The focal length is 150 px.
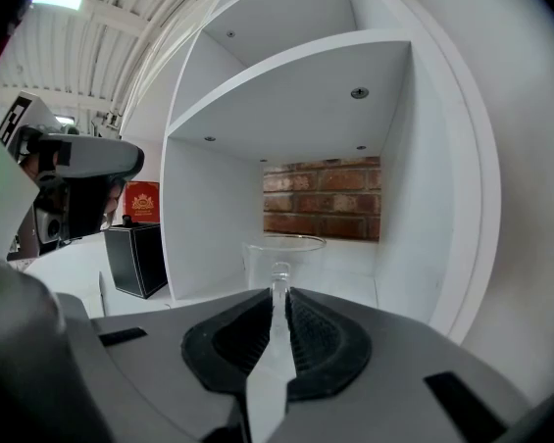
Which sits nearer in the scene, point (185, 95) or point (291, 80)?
point (291, 80)

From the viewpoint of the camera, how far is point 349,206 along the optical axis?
343mm

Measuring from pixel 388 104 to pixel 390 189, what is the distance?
0.11 metres

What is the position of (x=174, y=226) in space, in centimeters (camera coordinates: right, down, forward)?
(-14.1, 0.8, 18.1)

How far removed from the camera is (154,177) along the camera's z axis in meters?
0.66

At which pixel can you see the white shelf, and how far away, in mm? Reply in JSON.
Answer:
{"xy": [289, 94], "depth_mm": 98}

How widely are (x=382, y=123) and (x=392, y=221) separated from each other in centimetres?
11.5

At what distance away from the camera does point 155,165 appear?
2.144 feet

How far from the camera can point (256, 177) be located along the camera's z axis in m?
0.33

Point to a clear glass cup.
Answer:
(283, 254)

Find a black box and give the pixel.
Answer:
[133,258]

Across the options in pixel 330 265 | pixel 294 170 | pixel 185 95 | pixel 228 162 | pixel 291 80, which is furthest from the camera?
pixel 294 170

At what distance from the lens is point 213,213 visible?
23.7 centimetres

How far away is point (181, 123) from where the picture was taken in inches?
5.24

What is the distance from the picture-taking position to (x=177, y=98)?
0.15 meters

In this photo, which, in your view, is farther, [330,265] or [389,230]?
[330,265]

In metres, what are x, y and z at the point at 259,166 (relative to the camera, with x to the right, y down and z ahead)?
(-0.041, -0.129, 0.329)

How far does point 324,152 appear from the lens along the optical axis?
0.774 ft

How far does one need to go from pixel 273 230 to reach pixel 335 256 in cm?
21.8

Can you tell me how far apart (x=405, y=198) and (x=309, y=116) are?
123 mm
